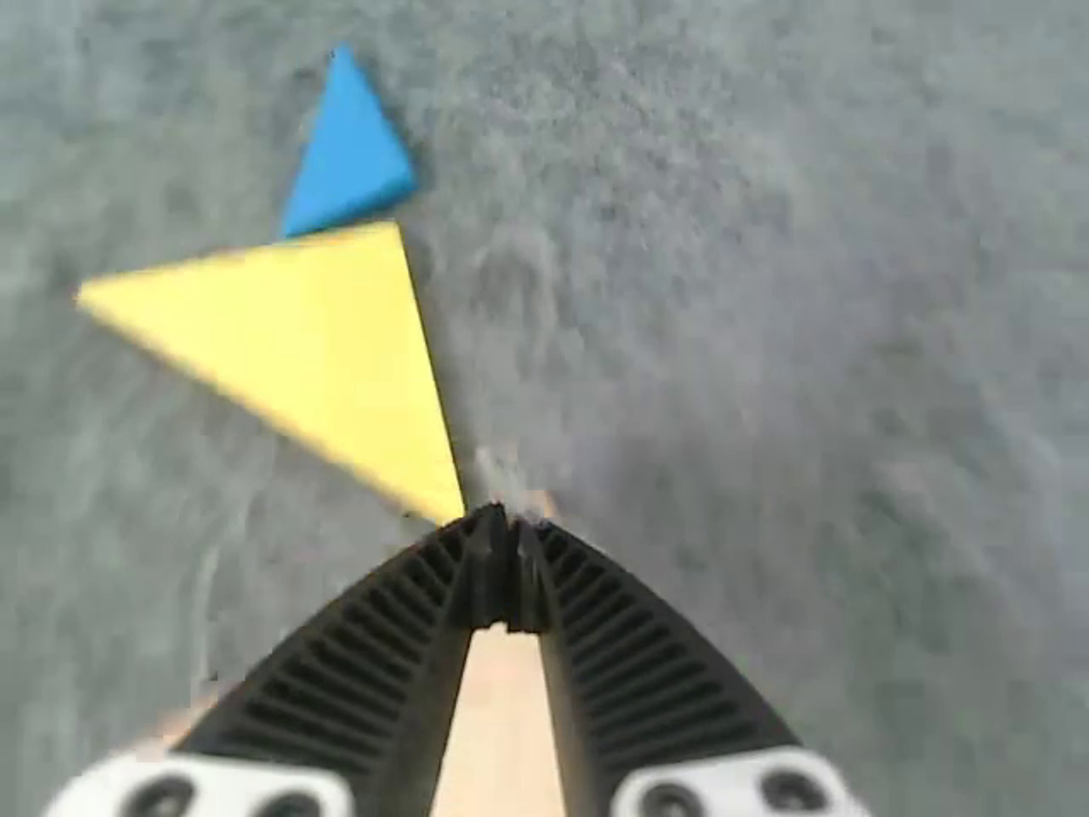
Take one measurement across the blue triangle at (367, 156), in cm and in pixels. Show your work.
Physical size ≈ 2.6 cm
Edge pixels: (310, 139), (416, 172)
Size in pixels = sqrt((416 - 310)^2 + (172 - 139)^2) = 111 px
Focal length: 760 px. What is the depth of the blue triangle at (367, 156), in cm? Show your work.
Depth = focal length * physical size / size in pixels = 760 * 2.6 / 111 = 17.8 cm
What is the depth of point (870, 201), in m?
0.211
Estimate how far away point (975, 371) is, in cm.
20.9
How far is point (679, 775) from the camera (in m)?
0.075
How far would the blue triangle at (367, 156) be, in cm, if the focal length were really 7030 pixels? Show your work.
Depth = focal length * physical size / size in pixels = 7030 * 2.6 / 111 = 164.7 cm
